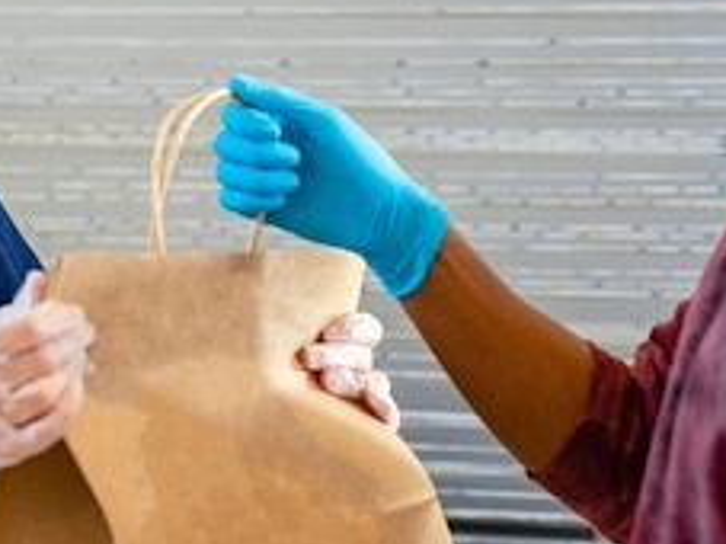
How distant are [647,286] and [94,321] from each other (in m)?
1.87

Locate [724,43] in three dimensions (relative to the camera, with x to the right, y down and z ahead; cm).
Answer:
(50, -32, 329)

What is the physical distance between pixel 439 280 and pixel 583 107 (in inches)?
60.2

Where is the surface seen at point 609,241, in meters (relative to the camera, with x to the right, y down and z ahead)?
(0.35, -0.04, 3.36)

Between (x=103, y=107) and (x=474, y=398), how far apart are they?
1742 mm

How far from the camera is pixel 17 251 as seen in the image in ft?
6.85

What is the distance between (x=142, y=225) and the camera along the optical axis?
3.49 meters

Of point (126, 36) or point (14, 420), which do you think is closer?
point (14, 420)

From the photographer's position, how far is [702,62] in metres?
3.30

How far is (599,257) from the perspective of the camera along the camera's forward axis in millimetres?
3364

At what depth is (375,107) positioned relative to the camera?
11.1 ft

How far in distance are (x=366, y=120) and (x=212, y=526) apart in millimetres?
1853

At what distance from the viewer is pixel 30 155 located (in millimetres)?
3512

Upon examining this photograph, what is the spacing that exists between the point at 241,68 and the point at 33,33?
325 millimetres

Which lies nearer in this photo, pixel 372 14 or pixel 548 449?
pixel 548 449

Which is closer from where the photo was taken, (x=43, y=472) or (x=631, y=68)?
(x=43, y=472)

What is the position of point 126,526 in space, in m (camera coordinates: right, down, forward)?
(-0.16, 0.17, 1.56)

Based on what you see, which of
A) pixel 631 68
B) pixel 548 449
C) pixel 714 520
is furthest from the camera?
pixel 631 68

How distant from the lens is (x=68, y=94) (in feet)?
11.5

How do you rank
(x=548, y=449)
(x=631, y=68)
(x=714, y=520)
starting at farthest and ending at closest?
(x=631, y=68)
(x=548, y=449)
(x=714, y=520)

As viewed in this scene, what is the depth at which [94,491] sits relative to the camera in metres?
1.55

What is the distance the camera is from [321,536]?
164 centimetres

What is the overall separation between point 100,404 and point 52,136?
1.98 meters
